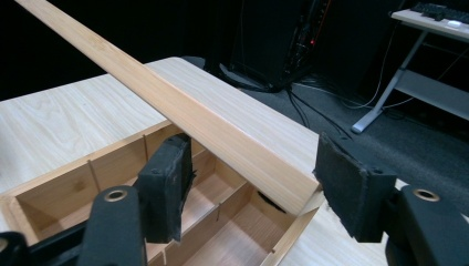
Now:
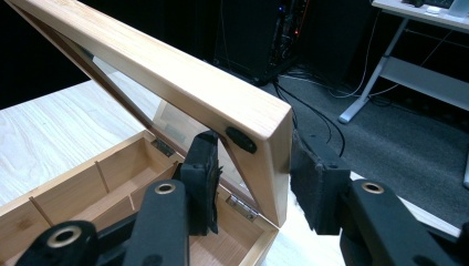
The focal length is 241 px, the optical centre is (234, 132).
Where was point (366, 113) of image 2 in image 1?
[379, 125]
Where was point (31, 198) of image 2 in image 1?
[89, 161]
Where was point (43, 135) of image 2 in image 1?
[84, 115]
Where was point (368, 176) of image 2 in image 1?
hidden
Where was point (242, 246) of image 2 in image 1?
[277, 226]
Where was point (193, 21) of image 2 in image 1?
[213, 25]
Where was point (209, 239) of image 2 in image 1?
[246, 217]
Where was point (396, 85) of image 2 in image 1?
[411, 99]
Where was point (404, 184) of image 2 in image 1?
hidden
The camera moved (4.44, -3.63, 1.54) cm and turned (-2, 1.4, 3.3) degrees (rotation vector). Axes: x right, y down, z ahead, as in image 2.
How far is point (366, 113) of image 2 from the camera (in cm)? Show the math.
Match in image 1: (379, 125)
Lens distortion: small
Without the rotation = (379, 125) rotated by (2, -1.4, -3.3) degrees = (371, 109)
Shift in x = 371 - 366 = 5 px, too small to triangulate
Estimated depth: about 184.1 cm
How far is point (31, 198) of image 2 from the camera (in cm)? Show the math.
Match in image 1: (89, 161)
Lens distortion: small
Without the rotation = (89, 161) rotated by (2, -1.4, -3.3) degrees = (83, 161)
Shift in x = 83 - 31 = 52 px
Pixels from centre = 83 - 234 = -151 px
Depth = (focal length * move right - pixels from centre * move ahead) / shift = (241 * 4.44 - (-151) * 1.54) / 52 = (1070.04 - (-232.54)) / 52 = 1302.58 / 52 = 25.0 cm
